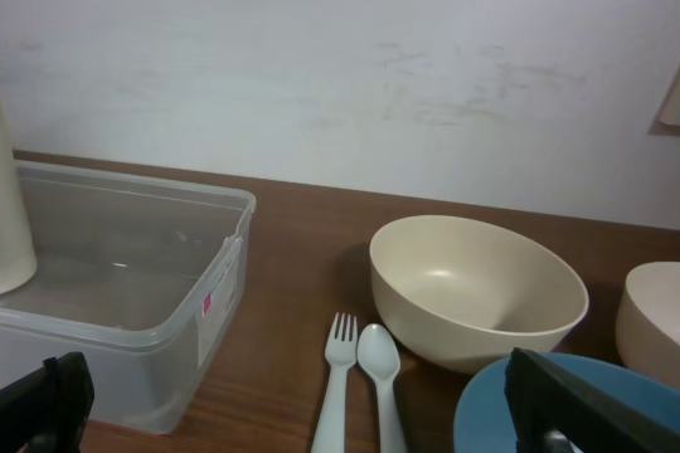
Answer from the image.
[request] Compared with the jaws, is the blue bowl @ <484, 425> on the left or the right?
[reply] right
[request] Fingertips to the container @ <129, 300>: how far (inches)? Round it.
[reply] 13
[request] right of the claw: the fork @ <340, 345>? (Y/N)
[reply] Y
[request] Seen from my wrist camera, is the blue bowl @ <484, 425> above or below my line, and how far (inches)? Round it. Count down as positive.
[reply] +5
[request] How far is the blue bowl @ <484, 425> in front of your fingers, counting only the direction they point (inches)? Round it.
[reply] 3
